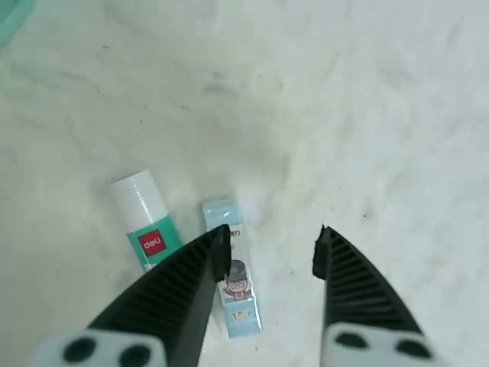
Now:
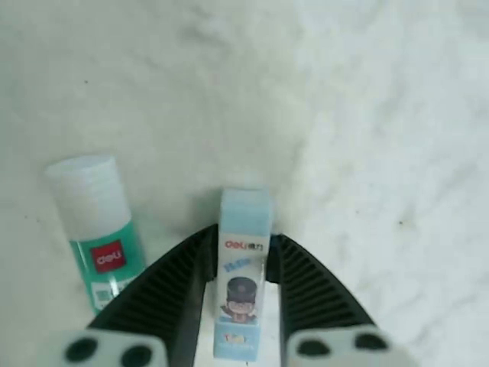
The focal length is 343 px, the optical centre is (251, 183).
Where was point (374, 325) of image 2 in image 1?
on the gripper
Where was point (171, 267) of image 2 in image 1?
on the gripper
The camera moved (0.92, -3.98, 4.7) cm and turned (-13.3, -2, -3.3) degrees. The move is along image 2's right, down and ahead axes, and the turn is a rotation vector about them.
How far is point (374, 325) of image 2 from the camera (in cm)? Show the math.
Match in image 1: it moves with the camera, so can't triangulate
Estimated depth ≈ 8.2 cm
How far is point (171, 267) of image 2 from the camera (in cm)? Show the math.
Match in image 1: it moves with the camera, so can't triangulate
Estimated depth ≈ 10.5 cm
